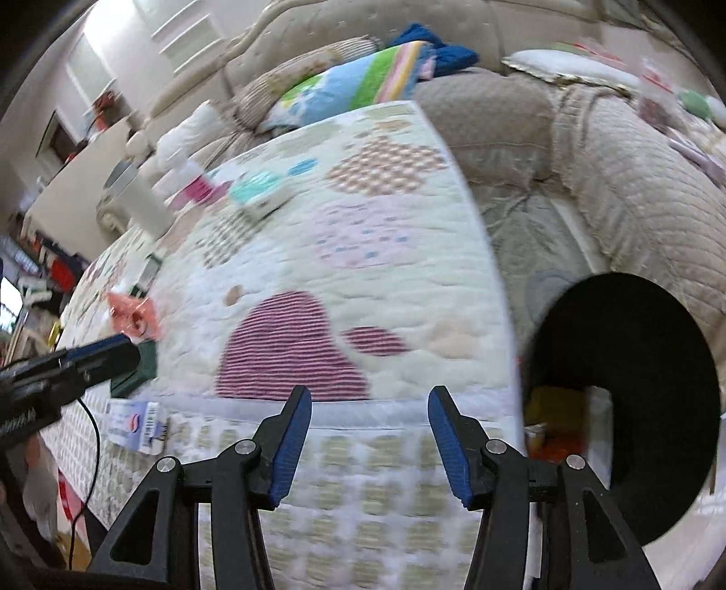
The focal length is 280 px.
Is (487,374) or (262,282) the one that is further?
(262,282)

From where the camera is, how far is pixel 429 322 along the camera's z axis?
0.159 metres

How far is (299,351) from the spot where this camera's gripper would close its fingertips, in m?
0.066

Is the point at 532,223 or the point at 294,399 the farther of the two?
the point at 532,223

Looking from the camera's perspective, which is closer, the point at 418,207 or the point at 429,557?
the point at 429,557

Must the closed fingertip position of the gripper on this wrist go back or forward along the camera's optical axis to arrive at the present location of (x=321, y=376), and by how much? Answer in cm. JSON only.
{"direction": "forward", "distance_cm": 3.3}

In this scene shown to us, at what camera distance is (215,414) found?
0.561 ft

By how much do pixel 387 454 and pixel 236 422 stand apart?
102mm

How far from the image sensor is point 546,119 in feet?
2.006

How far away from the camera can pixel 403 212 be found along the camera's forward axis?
0.213 meters

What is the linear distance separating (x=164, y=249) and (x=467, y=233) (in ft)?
1.396

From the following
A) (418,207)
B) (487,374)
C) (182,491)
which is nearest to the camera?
(182,491)

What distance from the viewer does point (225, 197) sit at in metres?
0.354

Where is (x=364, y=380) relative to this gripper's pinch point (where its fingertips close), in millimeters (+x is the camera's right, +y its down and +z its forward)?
(-2, -5, 24)

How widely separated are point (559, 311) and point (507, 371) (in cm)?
6.7

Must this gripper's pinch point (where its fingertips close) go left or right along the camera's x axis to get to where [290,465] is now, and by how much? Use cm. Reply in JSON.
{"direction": "left", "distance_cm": 2.5}

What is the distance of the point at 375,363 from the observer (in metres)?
0.156

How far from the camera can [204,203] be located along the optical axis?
14.93 inches

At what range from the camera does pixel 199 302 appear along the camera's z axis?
9.47 inches

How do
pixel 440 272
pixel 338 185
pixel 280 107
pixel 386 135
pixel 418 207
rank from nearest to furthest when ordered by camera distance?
pixel 440 272, pixel 418 207, pixel 338 185, pixel 386 135, pixel 280 107

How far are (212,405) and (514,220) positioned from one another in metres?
0.947

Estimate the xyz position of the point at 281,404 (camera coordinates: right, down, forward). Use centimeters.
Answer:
(-5.1, 5.0, 16.1)

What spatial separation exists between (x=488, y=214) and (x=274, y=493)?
972mm

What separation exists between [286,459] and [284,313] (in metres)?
0.132

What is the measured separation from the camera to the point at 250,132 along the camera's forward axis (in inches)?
32.01

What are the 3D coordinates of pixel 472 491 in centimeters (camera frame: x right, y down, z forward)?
(2.9, 4.5, 6.1)

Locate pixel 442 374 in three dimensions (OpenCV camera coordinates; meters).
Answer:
(0.040, 0.027, 0.142)
